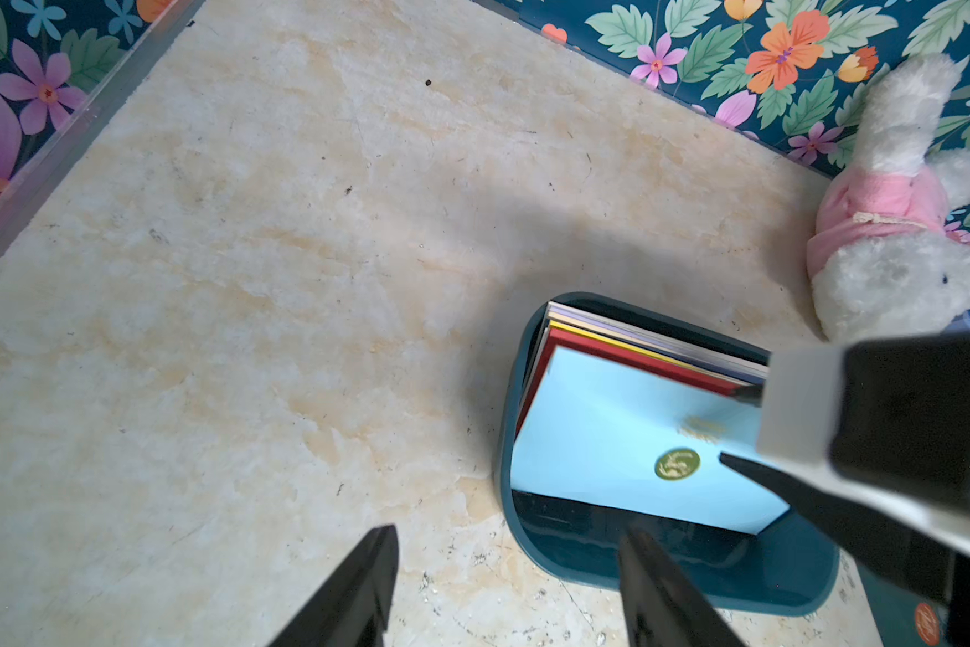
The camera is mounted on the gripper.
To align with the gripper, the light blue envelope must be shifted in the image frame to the left.
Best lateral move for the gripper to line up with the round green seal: right.
